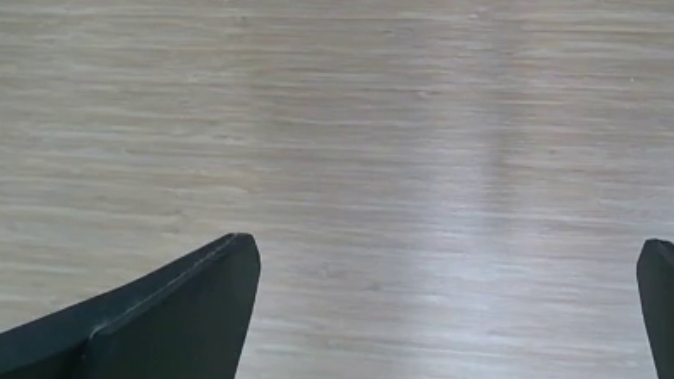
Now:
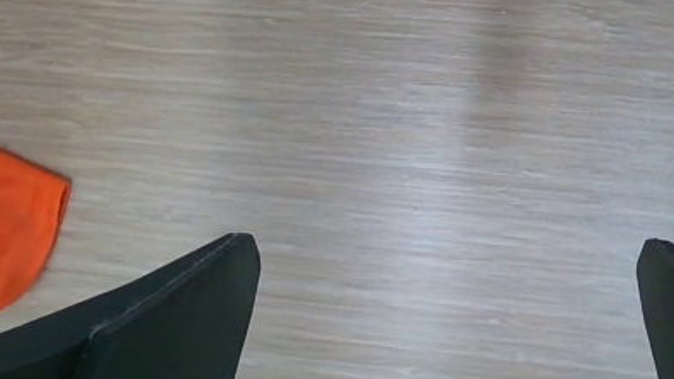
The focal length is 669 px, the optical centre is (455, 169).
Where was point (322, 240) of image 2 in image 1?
[468, 290]
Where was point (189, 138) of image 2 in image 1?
[347, 199]
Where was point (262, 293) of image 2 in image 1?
[410, 342]
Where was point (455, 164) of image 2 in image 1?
[591, 215]
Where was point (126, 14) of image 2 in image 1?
[295, 92]
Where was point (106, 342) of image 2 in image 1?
on the gripper
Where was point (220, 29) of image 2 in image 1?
[378, 102]
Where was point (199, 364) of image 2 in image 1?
on the gripper
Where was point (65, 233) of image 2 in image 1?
hidden
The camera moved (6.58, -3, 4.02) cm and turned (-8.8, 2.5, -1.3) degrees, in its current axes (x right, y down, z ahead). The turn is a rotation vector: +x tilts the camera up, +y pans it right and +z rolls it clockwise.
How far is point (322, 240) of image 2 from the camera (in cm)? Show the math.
Match in image 1: (468, 290)
Lens distortion: small
Corrected for the turn = (468, 290) rotated by (8.8, -2.5, 1.3) degrees = (437, 186)
Parallax in x = 437 - 322 = 115 px
Pixels from centre = 437 - 455 = -18 px
Depth = (focal length * move right - pixels from centre * move ahead) / parallax = (669 * 6.58 - (-18) * 4.02) / 115 = (4402.02 - (-72.36)) / 115 = 4474.38 / 115 = 38.9 cm
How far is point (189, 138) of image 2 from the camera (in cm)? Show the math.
Match in image 1: (347, 199)
Lens distortion: small
Corrected for the turn = (347, 199) rotated by (8.8, -2.5, 1.3) degrees = (317, 93)
Parallax in x = 317 - 189 = 128 px
Pixels from centre = 317 - 455 = -138 px
Depth = (focal length * move right - pixels from centre * move ahead) / parallax = (669 * 6.58 - (-138) * 4.02) / 128 = (4402.02 - (-554.76)) / 128 = 4956.78 / 128 = 38.7 cm
